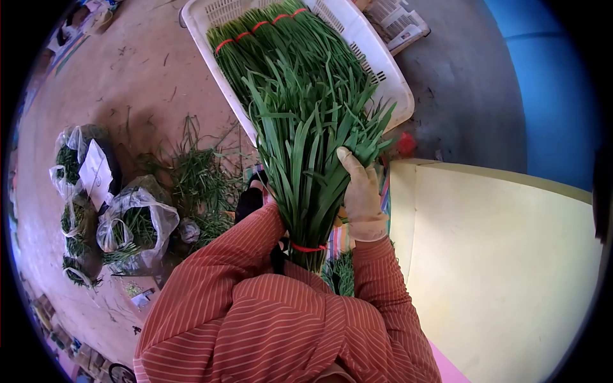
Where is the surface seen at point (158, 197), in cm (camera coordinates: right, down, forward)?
(-85.5, 1.8, 87.6)

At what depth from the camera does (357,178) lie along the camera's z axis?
0.981ft

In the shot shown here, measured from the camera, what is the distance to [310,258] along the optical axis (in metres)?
0.419

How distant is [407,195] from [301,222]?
0.975 m

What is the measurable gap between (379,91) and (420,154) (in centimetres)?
108.0

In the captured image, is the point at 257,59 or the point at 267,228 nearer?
the point at 267,228

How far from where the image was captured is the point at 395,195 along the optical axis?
123.3 cm

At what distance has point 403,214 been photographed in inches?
46.40

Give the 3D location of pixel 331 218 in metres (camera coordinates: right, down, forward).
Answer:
(0.042, 0.046, 0.368)

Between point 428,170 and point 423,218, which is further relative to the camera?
point 423,218

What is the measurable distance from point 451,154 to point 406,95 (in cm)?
128.6

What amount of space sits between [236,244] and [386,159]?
1165 millimetres

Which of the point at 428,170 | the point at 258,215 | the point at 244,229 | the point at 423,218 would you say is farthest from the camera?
the point at 423,218

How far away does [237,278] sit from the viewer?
26.4 cm

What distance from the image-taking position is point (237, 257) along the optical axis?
30.0cm

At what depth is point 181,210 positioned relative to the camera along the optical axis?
3.395 ft

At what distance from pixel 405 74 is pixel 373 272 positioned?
1487mm

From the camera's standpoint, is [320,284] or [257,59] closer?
[320,284]

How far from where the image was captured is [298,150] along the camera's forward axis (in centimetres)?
29.0

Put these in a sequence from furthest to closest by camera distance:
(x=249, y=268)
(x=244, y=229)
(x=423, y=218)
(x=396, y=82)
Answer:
(x=423, y=218), (x=396, y=82), (x=244, y=229), (x=249, y=268)

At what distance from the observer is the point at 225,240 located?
12.28 inches

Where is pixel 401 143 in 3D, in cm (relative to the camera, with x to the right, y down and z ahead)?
(62.2, -34.4, 118.6)

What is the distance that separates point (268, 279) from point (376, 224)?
18.4 centimetres
